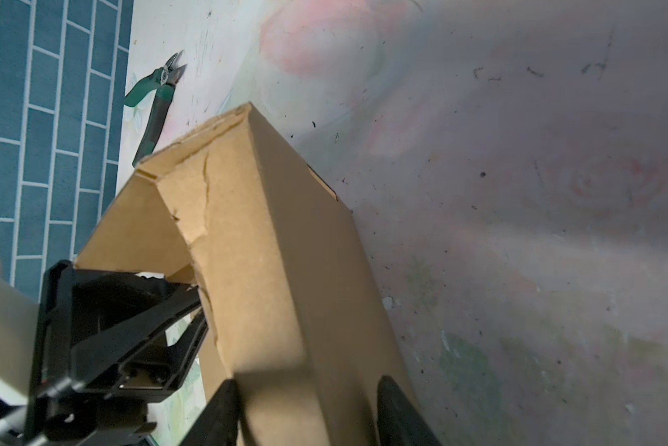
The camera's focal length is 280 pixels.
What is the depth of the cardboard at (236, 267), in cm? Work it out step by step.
Physical span ≈ 12.6 cm
Opposite edges: (148, 156), (377, 445)
Span in pixels = √((377 - 148)² + (445 - 156)²) = 369 px
Distance from the camera = focal length × physical span / span in pixels = 280 × 12.6 / 369 = 9.6 cm
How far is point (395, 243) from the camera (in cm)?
21.8
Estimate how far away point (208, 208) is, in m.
0.10
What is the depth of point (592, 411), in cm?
14.9
